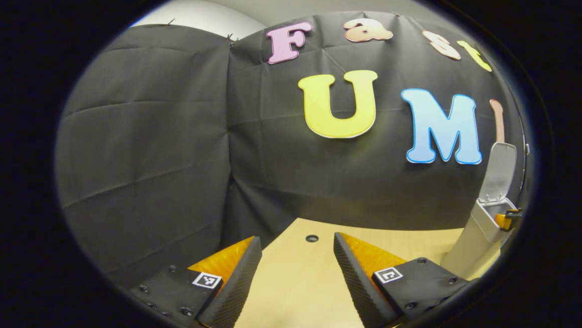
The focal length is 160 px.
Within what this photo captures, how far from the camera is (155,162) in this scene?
551 mm

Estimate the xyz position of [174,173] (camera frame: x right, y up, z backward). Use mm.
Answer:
(-581, -54, -648)

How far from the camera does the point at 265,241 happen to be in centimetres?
99.3

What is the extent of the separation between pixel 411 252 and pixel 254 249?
2.374ft

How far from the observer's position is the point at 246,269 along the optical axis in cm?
9.2

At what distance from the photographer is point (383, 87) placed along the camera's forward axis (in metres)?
0.535

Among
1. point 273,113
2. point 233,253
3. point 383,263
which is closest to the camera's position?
point 383,263

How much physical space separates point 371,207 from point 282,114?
67.0 centimetres

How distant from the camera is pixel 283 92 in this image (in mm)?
759

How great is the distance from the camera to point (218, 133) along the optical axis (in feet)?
2.975

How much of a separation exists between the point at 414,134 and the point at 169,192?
1.139 meters

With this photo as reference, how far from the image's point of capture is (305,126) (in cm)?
73.1

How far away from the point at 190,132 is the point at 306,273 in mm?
923

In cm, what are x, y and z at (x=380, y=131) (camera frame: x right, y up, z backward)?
(37.1, 15.4, -58.2)

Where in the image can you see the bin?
(475, 238)

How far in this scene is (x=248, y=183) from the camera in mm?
943

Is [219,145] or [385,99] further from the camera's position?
[219,145]

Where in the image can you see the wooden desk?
[297, 294]

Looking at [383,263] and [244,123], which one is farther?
[244,123]
